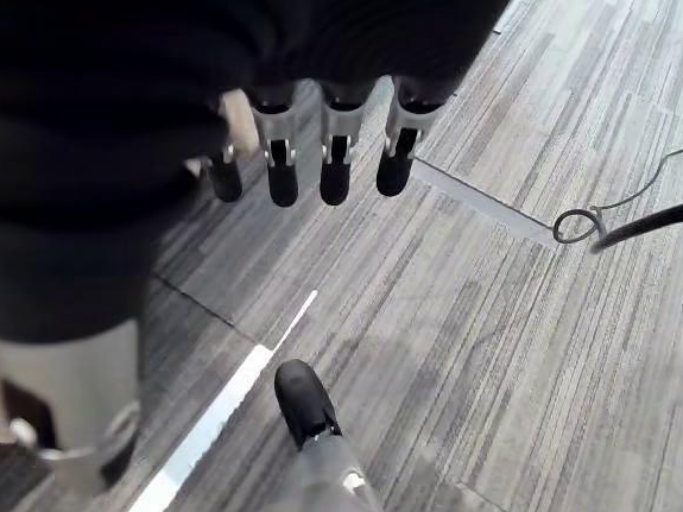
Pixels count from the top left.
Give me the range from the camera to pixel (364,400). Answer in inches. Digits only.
21.6
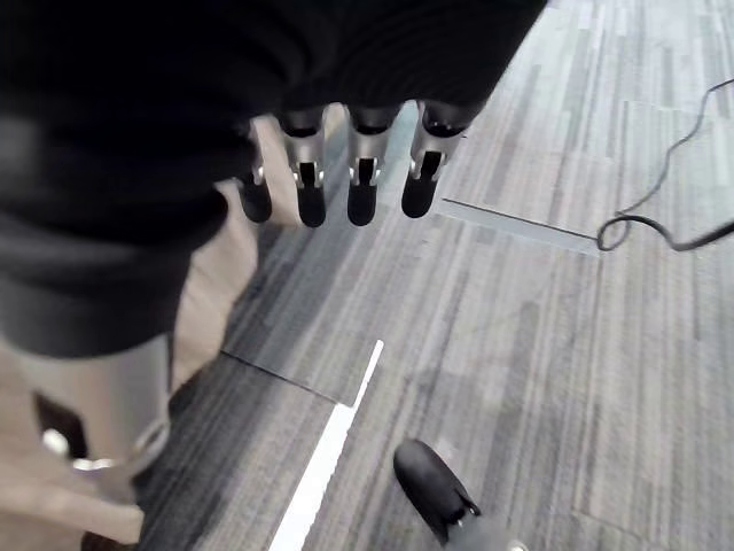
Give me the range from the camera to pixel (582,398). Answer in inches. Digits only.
21.7
